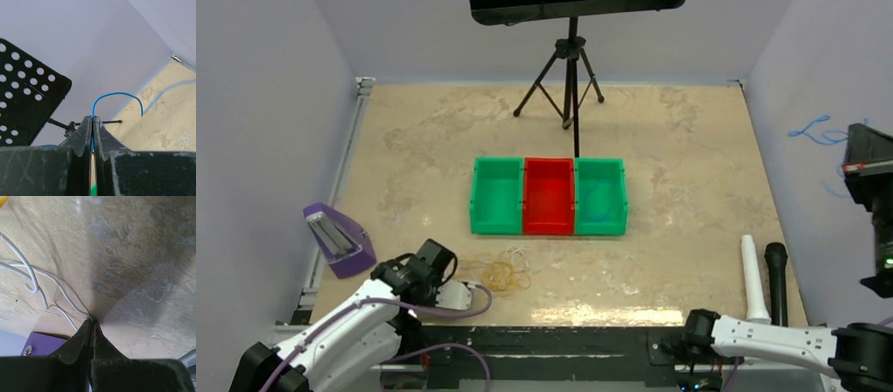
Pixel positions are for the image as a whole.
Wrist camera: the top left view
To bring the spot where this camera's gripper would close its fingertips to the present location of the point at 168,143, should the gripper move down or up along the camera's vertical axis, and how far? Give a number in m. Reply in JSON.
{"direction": "down", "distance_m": 0.162}

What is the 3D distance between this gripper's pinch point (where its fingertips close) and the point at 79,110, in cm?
79.6

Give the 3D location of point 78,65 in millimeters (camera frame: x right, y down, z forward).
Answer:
(-97, -160, 783)

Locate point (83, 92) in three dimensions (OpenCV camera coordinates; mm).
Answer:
(-81, -30, 875)

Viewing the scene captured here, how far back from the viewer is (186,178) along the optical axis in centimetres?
3.0

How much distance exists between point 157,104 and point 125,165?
798mm

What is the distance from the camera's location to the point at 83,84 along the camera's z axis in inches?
33.42

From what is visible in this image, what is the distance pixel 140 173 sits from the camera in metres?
0.030

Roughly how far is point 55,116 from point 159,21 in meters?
0.700

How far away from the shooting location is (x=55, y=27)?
26.37 inches

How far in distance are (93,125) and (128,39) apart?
28.50 inches

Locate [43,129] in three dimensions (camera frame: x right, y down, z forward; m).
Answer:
(-0.334, 0.194, 0.971)

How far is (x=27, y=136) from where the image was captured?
1.971 feet

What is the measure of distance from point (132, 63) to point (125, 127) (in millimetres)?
336

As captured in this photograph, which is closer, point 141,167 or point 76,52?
point 141,167

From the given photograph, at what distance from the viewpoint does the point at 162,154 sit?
0.033 metres

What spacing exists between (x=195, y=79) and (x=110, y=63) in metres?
0.386

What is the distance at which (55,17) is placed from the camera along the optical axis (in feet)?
2.124

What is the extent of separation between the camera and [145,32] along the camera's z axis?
0.755 metres

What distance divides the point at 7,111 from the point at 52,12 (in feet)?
1.372

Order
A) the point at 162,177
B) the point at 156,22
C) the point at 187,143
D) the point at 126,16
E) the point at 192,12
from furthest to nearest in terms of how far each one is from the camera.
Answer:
the point at 126,16 > the point at 156,22 > the point at 187,143 > the point at 192,12 > the point at 162,177

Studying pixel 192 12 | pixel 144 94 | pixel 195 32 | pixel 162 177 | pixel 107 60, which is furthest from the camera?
pixel 144 94

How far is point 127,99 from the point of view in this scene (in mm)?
945

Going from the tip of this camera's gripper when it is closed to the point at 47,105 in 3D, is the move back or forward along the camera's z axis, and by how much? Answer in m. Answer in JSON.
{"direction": "forward", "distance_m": 0.425}

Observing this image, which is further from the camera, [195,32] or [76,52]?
[76,52]

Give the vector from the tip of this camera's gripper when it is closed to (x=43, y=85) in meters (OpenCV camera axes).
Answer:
(-0.182, -0.063, 0.397)

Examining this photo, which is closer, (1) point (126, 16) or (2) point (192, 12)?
(2) point (192, 12)
